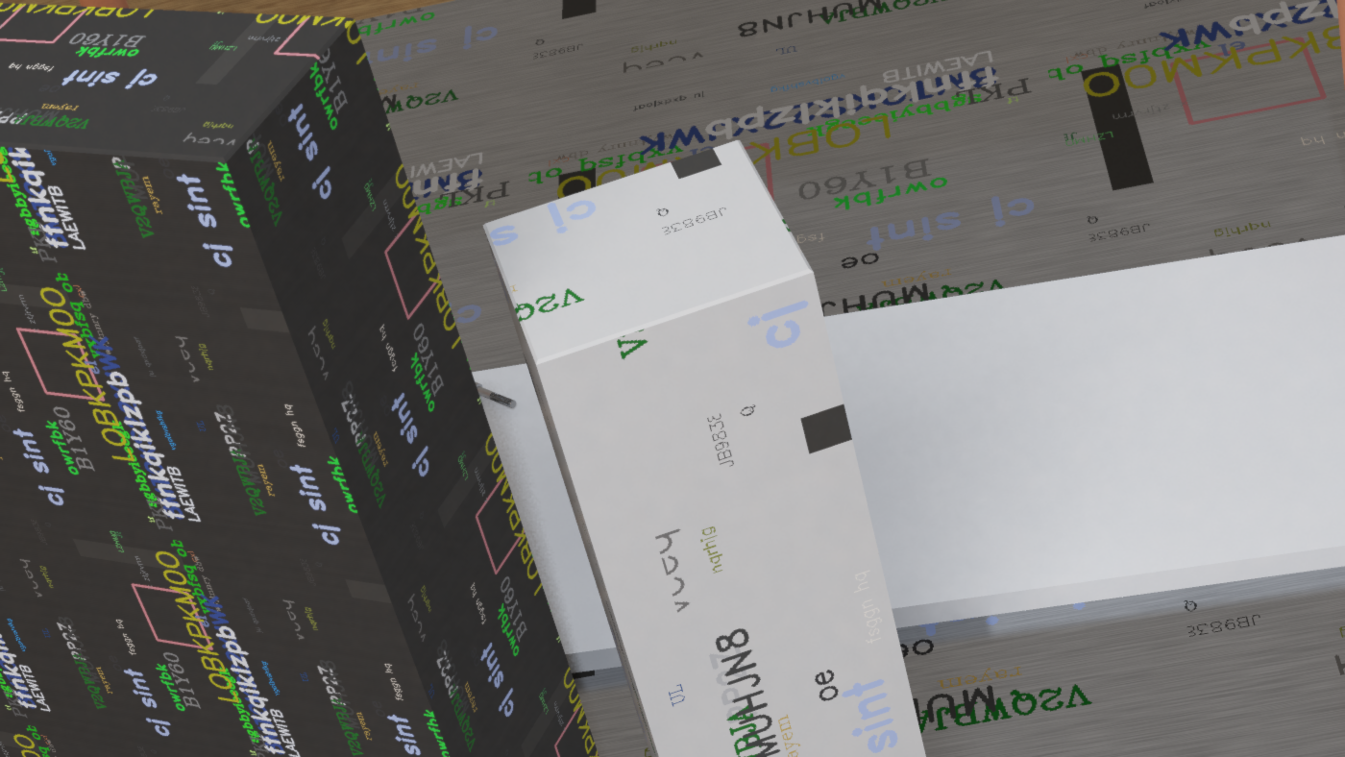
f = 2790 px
What's the z-distance of the bolt at [495, 396] from the camera (inches)? -> 38.2 inches
Depth to the box at [710, 462], please. I need it in inches. -> 27.6 inches
Looking at this photo, what's the depth of the spot at [850, 22] (inches)? -> 44.9 inches
